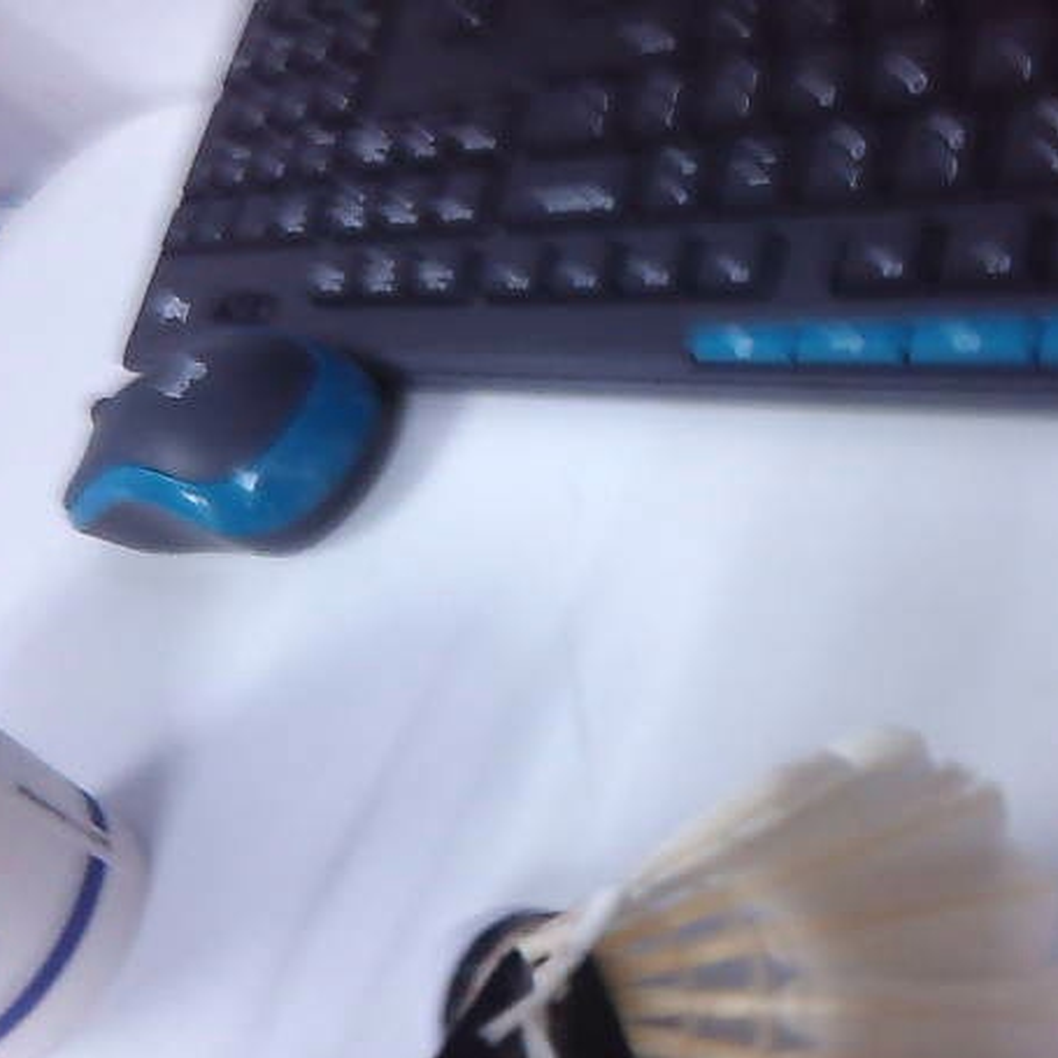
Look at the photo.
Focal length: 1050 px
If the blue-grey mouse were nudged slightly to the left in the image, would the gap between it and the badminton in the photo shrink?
no

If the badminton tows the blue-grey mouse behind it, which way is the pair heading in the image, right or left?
right

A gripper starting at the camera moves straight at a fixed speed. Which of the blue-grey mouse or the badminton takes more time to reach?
the blue-grey mouse

